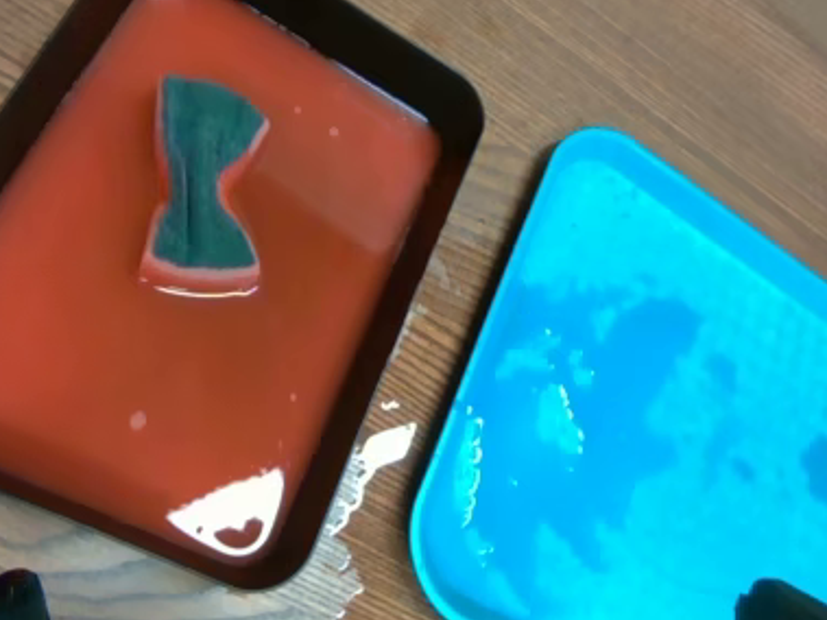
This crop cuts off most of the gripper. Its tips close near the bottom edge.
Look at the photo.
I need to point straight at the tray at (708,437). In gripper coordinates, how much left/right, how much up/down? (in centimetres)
19cm to the right, 16cm down.

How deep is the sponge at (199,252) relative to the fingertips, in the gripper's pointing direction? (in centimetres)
About 22cm.

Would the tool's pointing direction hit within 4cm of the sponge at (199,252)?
No.

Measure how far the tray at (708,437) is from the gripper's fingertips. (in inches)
About 15in.

